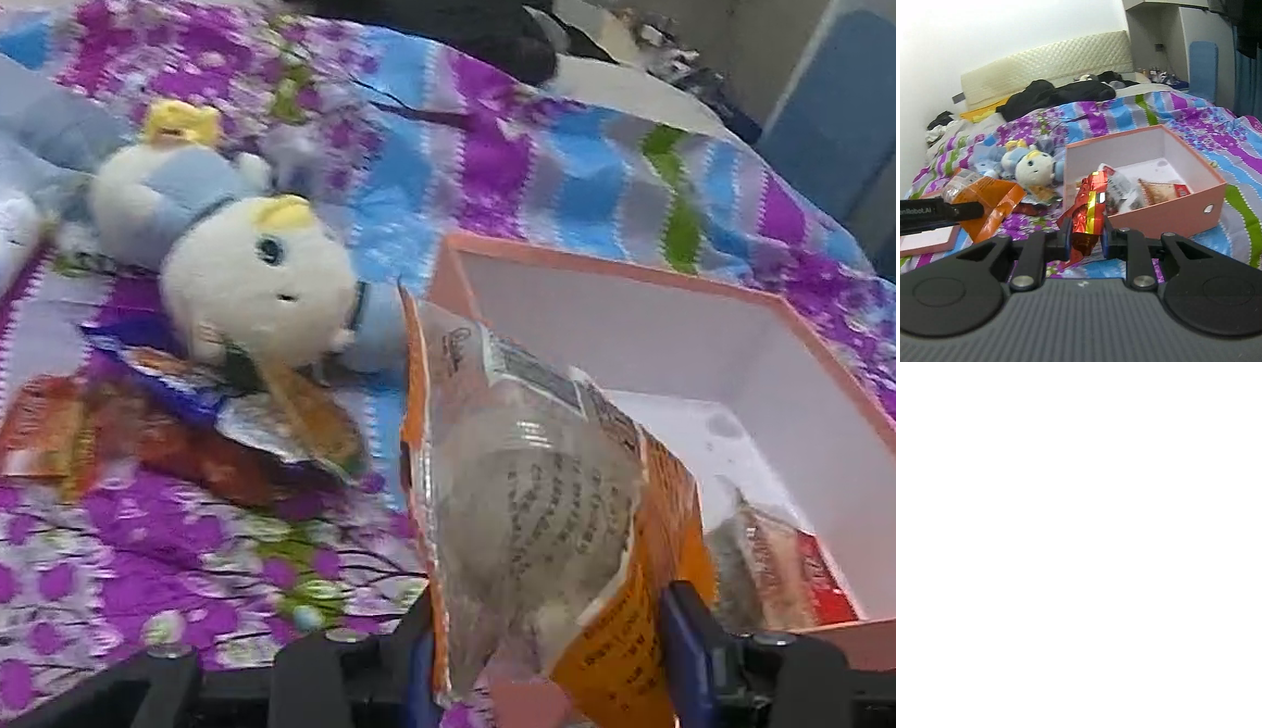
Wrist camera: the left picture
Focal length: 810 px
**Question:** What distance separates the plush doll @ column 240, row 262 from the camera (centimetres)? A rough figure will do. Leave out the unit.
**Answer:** 51

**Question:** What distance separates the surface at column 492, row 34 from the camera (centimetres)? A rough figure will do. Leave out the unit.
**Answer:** 98

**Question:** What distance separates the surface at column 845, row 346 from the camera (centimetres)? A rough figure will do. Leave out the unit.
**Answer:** 84

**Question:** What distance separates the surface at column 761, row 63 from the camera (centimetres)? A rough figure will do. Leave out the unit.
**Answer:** 201

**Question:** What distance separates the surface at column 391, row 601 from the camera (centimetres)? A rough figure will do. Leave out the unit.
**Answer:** 44

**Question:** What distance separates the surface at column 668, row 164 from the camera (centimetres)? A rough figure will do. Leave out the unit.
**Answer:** 94

